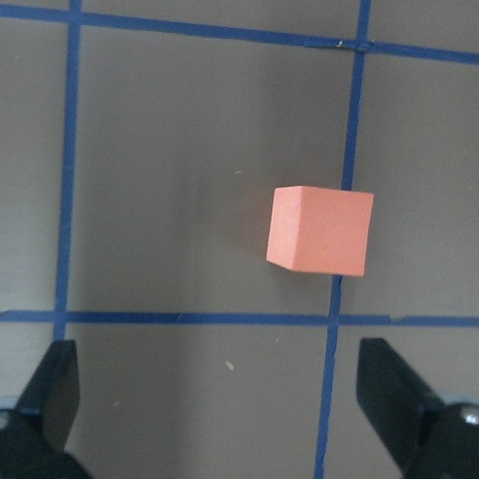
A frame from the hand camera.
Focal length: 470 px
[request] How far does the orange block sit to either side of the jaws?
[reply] right by 8.6 centimetres
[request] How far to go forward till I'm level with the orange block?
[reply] 19.4 centimetres
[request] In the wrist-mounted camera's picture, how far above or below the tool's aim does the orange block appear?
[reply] up by 0.9 centimetres
